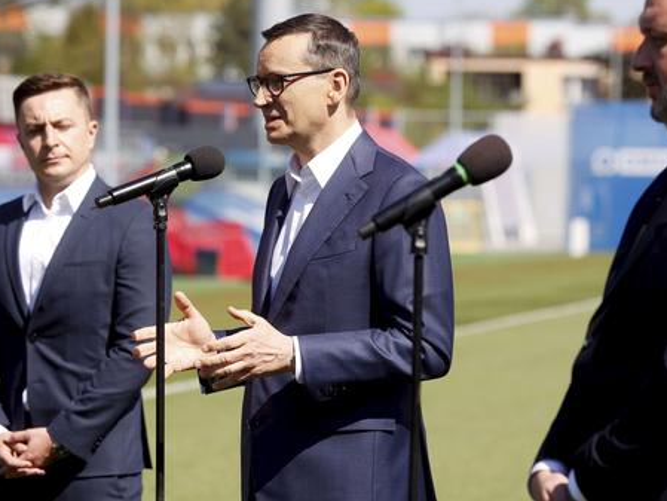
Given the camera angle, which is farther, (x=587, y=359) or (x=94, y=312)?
(x=94, y=312)

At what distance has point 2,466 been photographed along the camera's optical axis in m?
5.49

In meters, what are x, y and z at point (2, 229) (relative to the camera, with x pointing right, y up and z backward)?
(-1.03, 0.07, -5.75)

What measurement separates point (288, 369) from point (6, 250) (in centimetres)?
153

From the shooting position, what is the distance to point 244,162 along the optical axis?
32.3 m

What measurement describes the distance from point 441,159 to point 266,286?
34983mm

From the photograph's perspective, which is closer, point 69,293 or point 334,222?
point 334,222

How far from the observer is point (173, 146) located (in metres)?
56.2

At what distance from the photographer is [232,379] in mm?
4456

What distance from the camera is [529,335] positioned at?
19.5 meters

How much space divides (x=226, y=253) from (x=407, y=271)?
22.5m

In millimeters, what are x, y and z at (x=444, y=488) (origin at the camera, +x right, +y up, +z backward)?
(648, -1383, -10645)

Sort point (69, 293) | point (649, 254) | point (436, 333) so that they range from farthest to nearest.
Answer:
point (69, 293) > point (436, 333) > point (649, 254)

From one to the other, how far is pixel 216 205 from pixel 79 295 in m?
22.2

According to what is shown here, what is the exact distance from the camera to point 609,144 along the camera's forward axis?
37.2 m

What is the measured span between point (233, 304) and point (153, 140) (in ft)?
111

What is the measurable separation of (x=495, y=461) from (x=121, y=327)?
20.7ft

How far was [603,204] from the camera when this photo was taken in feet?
121

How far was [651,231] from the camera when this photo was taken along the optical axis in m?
3.59

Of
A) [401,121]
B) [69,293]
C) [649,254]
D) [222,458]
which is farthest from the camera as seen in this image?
[401,121]

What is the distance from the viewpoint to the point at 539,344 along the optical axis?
61.1ft

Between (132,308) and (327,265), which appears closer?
(327,265)

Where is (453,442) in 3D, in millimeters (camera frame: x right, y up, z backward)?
(813, -1295, -12360)
